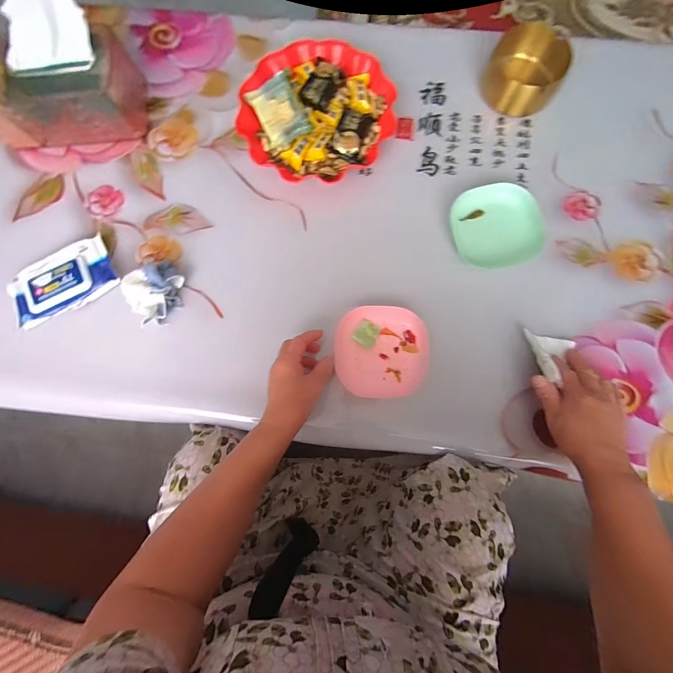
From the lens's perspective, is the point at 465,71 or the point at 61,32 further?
the point at 465,71

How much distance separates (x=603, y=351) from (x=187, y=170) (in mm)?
691

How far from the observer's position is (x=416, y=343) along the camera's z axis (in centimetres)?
45.7

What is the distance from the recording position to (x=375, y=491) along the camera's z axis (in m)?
0.562

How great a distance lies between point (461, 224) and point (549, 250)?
0.429 ft

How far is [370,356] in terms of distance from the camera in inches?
18.17

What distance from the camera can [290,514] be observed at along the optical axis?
49.1 centimetres

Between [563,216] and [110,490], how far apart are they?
1.181 metres

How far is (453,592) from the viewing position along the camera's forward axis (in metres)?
0.361

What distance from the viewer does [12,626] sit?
44.0 cm

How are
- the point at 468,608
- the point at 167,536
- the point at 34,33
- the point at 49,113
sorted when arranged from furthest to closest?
the point at 49,113 → the point at 34,33 → the point at 468,608 → the point at 167,536

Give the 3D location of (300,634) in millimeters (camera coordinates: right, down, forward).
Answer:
(-27, 221, 236)

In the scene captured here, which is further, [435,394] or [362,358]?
[435,394]

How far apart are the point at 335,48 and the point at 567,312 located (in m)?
0.533

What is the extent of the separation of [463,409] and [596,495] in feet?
0.626

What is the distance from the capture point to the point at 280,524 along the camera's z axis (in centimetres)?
49.0

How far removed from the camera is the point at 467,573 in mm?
365

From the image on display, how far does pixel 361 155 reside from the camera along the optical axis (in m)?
0.490

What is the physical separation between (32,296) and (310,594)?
0.550m

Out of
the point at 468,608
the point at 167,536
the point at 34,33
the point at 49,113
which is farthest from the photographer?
the point at 49,113

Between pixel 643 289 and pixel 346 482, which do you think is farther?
pixel 346 482

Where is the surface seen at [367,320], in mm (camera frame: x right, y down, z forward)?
(46, -24, 466)

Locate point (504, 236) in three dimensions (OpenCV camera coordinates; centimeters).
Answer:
(24.7, -14.7, 46.7)
